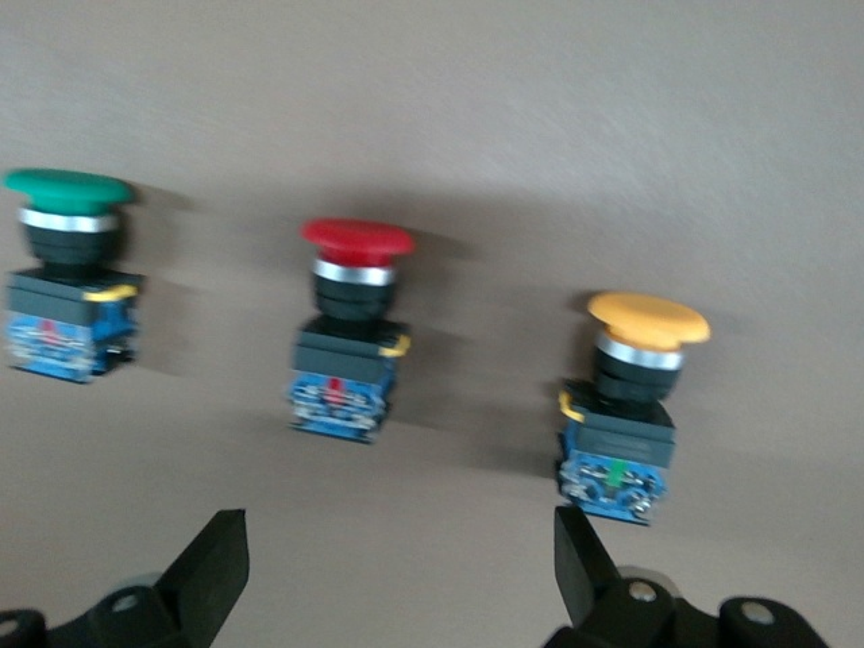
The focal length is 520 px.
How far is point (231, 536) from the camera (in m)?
0.138
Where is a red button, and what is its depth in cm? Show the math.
Pixel: (355, 243)
Edges: (307, 239), (414, 248)
Size in pixels = √((414 − 307)² + (248 − 239)²) = 107 px
Actual size ≈ 3.7 cm
Depth = focal length × actual size ÷ size in pixels = 520 × 3.7 ÷ 107 = 18.0 cm
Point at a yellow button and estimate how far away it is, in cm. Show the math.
Pixel: (645, 323)
Edges: (589, 310), (709, 334)
Size in pixels = √((709 − 589)² + (334 − 310)²) = 122 px
Actual size ≈ 4.0 cm
Depth = focal length × actual size ÷ size in pixels = 520 × 4.0 ÷ 122 = 17.0 cm
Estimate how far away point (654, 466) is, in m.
0.183
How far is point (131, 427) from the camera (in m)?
0.237
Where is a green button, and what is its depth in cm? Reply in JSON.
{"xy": [58, 192], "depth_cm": 18.6}
